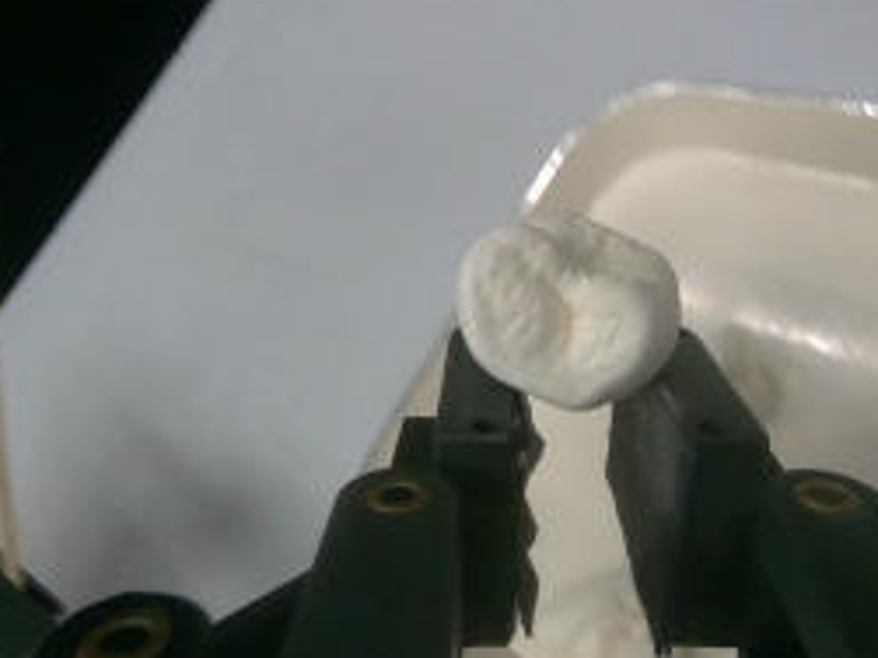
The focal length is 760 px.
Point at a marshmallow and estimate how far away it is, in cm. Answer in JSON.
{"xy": [564, 330], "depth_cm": 8.8}
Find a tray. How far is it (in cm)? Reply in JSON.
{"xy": [876, 138], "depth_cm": 16.6}
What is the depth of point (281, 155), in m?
0.324
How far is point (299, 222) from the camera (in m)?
0.296
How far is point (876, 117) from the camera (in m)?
0.163
